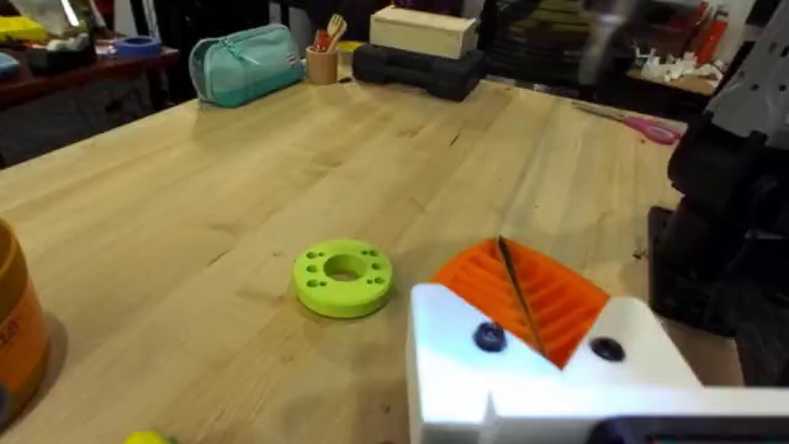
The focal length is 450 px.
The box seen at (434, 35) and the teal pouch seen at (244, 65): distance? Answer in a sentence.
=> The actual distance between the box seen at (434, 35) and the teal pouch seen at (244, 65) is close to 35.5 centimeters.
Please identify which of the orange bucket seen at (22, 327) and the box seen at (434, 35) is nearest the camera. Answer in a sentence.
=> Looking at the orange bucket seen at (22, 327) and the box seen at (434, 35), the camera sits closer to the orange bucket.
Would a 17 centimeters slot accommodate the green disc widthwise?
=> Yes
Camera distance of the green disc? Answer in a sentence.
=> From the lens, the green disc is about 41.6 centimeters away.
